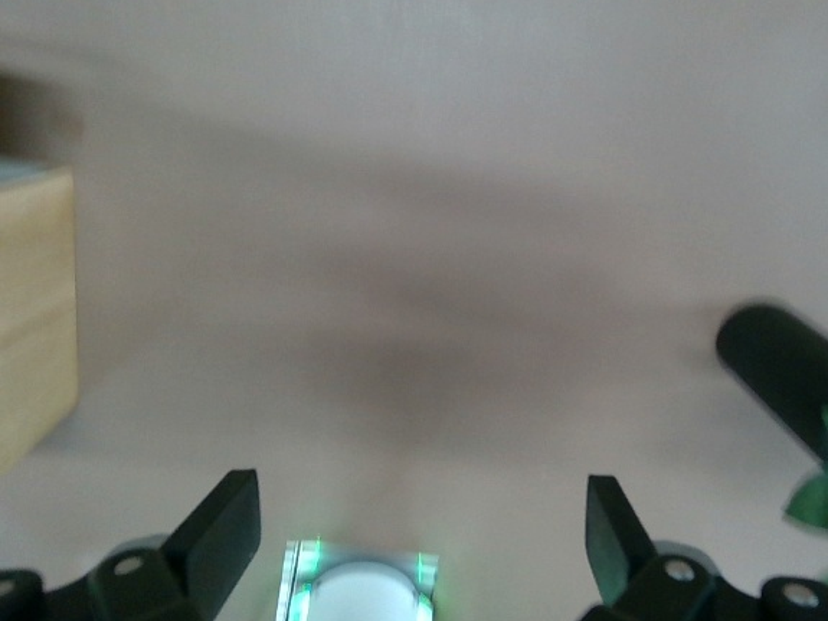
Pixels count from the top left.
How far the fingers are from the black vase @ (799, 373)? A rough figure will do. Write numbers in words. Answer: four hundred forty-nine millimetres
